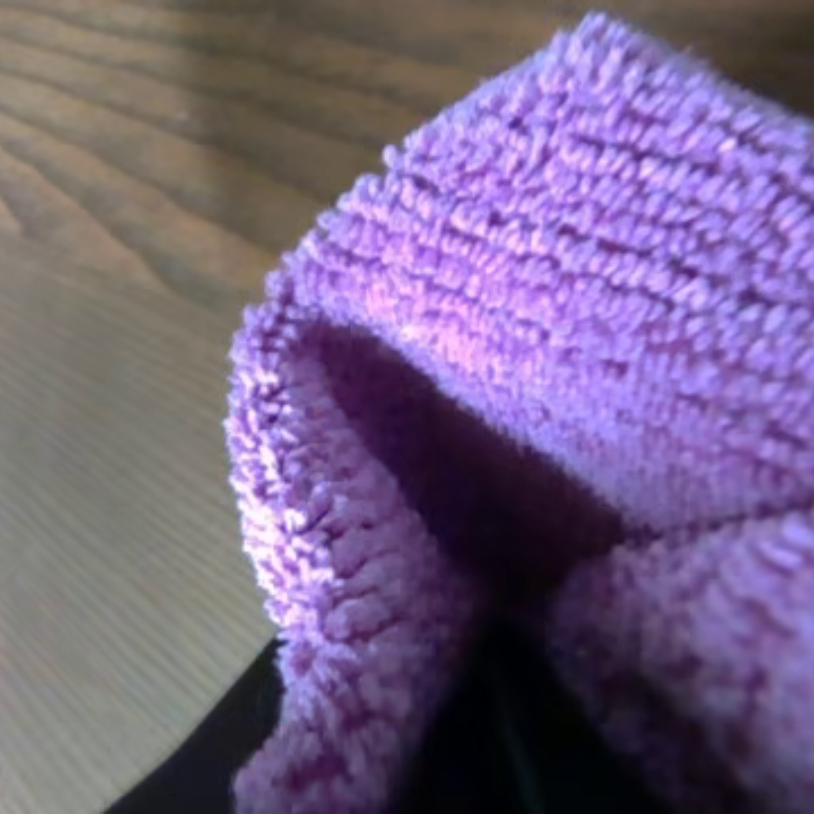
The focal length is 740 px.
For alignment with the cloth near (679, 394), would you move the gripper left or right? Right
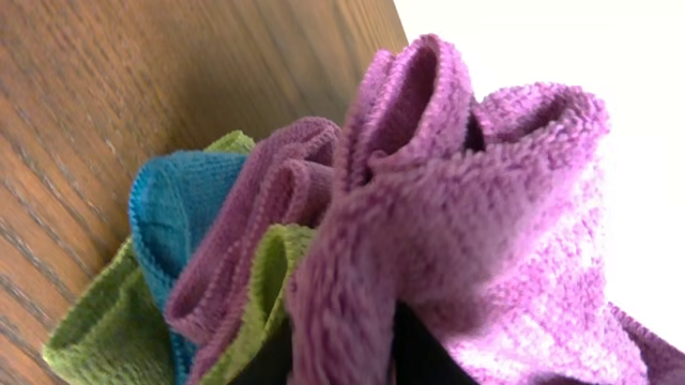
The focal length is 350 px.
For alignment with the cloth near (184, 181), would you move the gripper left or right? Left
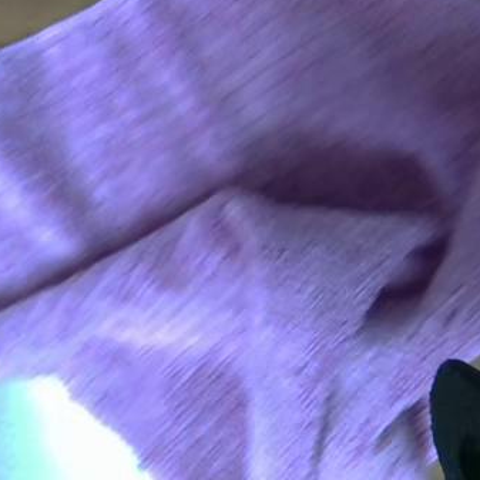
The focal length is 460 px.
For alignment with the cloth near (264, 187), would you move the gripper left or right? Right
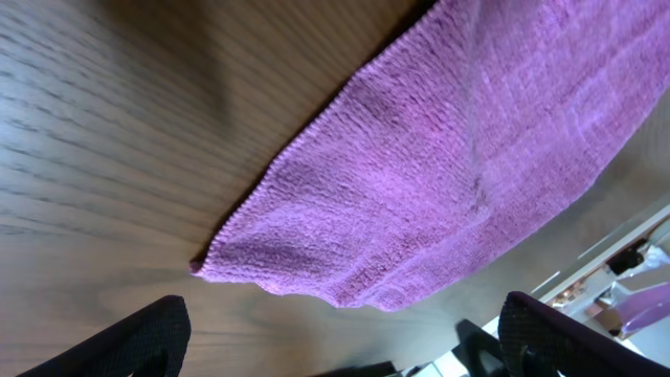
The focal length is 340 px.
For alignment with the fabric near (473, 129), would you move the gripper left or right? Right
